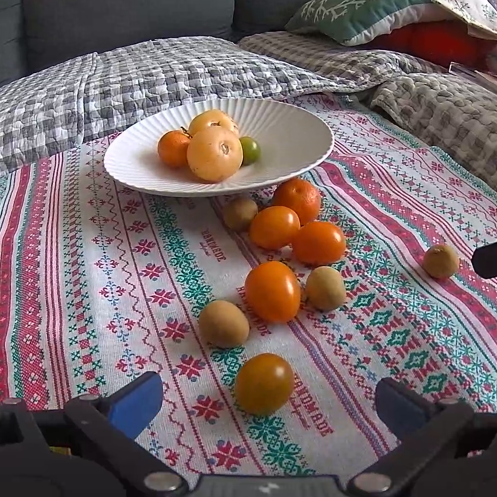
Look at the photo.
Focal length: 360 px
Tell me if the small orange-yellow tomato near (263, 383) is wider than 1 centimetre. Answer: Yes
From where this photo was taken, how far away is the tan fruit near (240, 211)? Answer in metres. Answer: About 0.262 metres
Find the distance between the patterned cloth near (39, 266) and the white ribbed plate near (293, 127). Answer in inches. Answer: About 10.8 inches
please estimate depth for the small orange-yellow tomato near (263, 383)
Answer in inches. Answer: About 6.5 inches
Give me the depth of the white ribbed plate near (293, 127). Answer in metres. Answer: About 0.339 metres
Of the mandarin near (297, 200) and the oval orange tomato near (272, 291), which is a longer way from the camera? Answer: The mandarin
